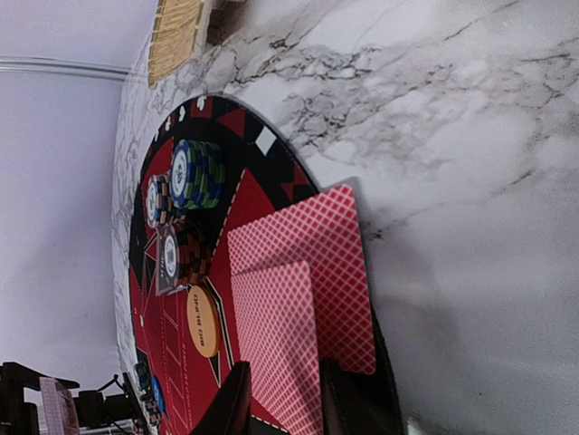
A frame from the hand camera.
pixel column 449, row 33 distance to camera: 7.0 cm.
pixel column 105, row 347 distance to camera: 73.3 cm.
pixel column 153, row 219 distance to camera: 21.3 cm.
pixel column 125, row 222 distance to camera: 48.7 cm.
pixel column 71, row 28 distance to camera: 42.9 cm.
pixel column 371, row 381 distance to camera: 9.0 cm.
